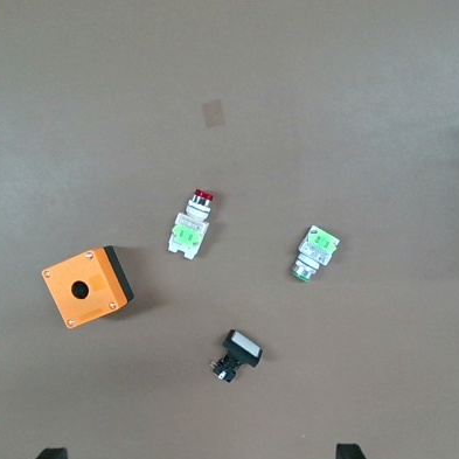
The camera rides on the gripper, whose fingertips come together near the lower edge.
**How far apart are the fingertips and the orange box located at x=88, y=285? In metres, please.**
0.405 m

